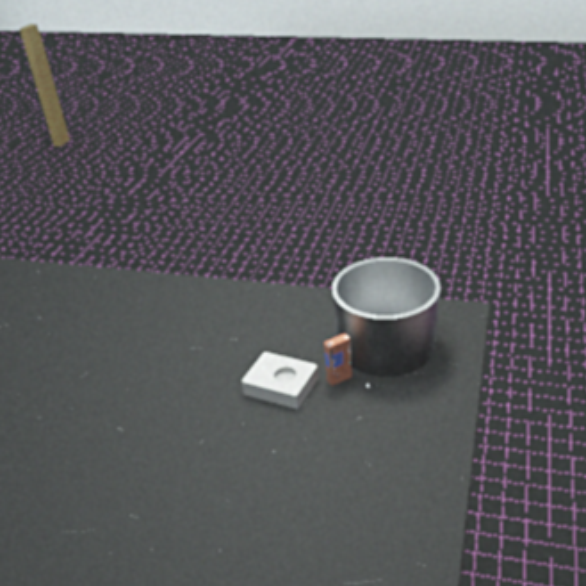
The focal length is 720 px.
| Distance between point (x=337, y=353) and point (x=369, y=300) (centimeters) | 12.9 |
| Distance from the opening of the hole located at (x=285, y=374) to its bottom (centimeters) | 1.0 |
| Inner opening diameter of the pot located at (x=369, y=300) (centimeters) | 12.0 |
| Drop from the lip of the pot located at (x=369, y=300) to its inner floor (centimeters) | 8.3 |
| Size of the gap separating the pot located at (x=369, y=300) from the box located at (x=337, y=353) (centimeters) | 0.8 |
